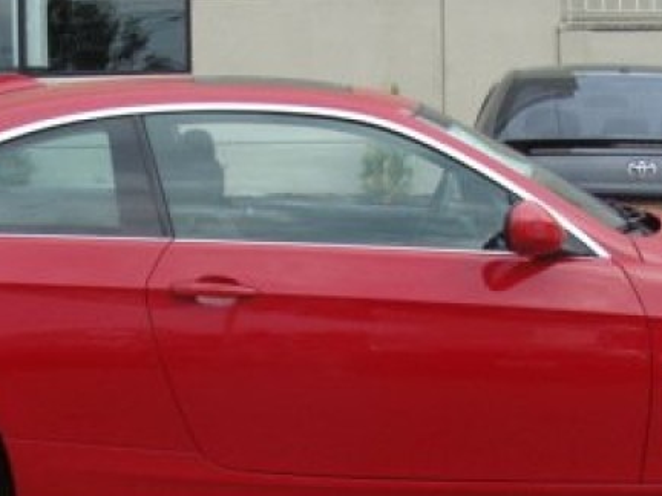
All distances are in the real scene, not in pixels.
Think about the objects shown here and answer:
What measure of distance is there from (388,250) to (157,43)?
971 cm

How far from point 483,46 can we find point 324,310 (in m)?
9.33

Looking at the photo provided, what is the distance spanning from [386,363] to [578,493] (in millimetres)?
723

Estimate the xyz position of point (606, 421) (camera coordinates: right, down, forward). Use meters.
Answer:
(0.83, 0.53, 5.06)

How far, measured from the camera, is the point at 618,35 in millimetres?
14125

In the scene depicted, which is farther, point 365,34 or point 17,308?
point 365,34

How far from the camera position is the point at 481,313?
16.5 ft

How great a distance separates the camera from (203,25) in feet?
46.7

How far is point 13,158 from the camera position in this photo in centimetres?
522

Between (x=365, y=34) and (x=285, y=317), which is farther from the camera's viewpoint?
(x=365, y=34)

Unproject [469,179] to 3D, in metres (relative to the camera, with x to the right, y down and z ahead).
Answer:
(0.43, -0.21, 5.19)

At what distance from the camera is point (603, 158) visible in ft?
25.8

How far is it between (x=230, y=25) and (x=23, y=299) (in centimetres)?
940

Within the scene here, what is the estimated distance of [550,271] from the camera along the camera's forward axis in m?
5.08

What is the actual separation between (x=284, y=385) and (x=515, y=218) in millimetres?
854

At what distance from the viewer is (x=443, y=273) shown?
506 centimetres

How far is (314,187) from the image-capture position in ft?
17.1

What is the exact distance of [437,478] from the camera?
507 cm

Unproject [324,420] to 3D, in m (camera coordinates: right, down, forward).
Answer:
(-0.02, 0.52, 5.03)

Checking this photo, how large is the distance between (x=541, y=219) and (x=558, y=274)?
190mm
